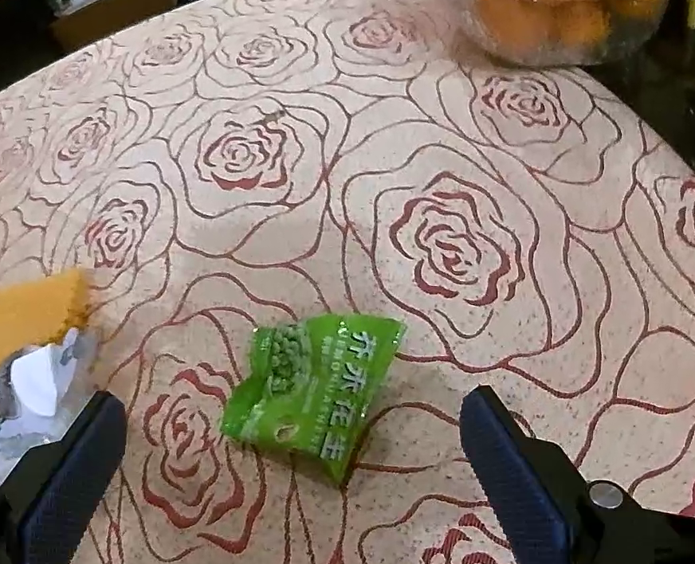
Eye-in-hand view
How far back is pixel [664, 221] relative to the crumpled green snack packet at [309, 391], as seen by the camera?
Close to 3.5 centimeters.
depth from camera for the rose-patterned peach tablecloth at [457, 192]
That's 24.1 centimeters.
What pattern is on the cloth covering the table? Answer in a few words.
Dark red outlined roses
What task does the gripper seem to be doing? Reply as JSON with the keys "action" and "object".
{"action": "pick up", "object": "green packet"}
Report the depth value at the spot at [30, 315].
It's about 21.5 centimeters away.
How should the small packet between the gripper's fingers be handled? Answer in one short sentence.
Grip it gently so the wrapper doesn't tear and the contents aren't crushed.
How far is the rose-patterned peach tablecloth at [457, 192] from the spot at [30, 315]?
Looks like 22.8 centimeters.
